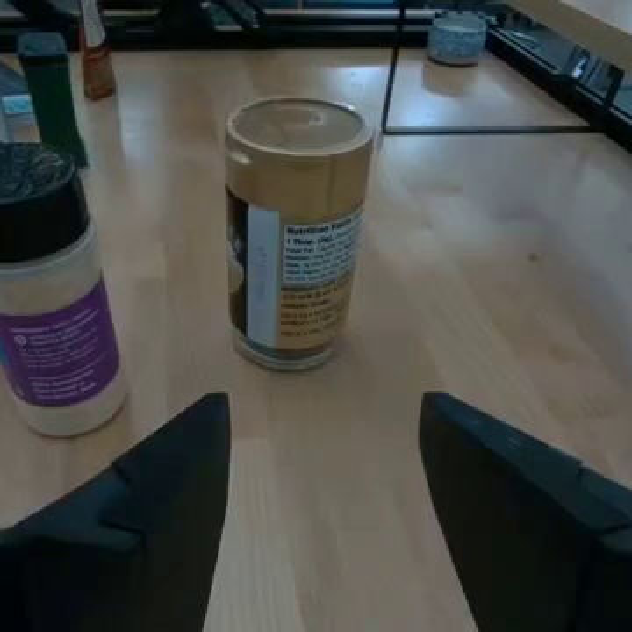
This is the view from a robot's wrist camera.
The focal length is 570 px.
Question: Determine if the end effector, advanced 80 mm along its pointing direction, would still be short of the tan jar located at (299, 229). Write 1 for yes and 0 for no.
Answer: 1

